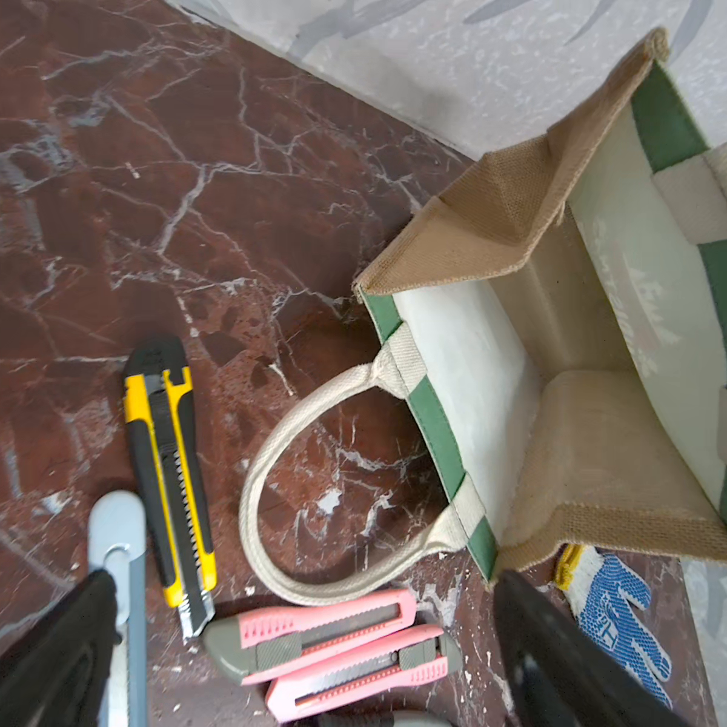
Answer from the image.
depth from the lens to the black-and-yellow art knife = 24.1 centimetres
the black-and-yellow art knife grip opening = 3.4 centimetres
